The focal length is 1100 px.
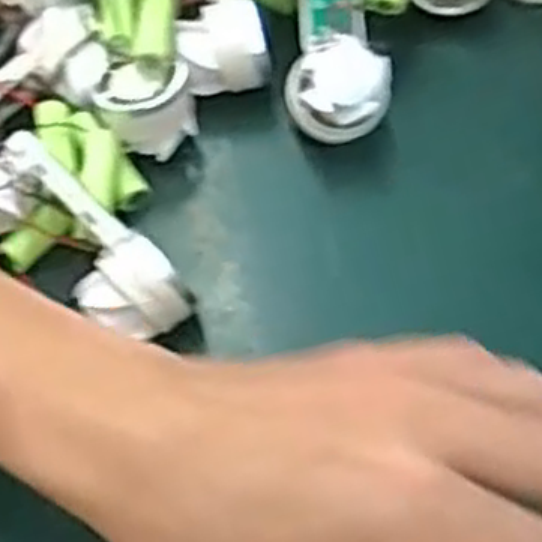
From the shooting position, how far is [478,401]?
0.31 metres

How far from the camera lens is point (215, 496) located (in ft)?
0.95

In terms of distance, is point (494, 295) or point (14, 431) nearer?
point (14, 431)

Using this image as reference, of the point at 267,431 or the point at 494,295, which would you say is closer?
the point at 267,431

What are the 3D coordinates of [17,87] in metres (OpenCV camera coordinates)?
(-0.110, -0.079, 0.474)

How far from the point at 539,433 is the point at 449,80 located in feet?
0.73

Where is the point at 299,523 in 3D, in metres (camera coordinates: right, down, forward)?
(0.007, 0.065, 0.283)

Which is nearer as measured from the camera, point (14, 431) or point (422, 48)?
point (14, 431)

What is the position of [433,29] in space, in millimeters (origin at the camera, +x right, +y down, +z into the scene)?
(73, -109, 507)

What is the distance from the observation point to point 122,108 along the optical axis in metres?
0.45

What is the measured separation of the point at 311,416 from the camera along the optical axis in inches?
11.74

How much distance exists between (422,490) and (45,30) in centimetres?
28.6

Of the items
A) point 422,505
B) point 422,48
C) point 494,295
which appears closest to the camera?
point 422,505

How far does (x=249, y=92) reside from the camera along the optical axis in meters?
0.49

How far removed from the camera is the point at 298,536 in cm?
28.3

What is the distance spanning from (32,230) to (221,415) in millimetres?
183

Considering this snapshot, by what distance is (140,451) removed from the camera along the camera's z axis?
296 mm

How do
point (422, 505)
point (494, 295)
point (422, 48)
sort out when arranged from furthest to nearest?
point (422, 48)
point (494, 295)
point (422, 505)

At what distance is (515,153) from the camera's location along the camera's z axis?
47.9cm

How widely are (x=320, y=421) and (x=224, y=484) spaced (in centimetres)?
3.1

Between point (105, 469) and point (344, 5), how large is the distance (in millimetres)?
259

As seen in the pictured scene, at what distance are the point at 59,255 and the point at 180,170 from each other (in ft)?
0.21

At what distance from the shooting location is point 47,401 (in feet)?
0.99
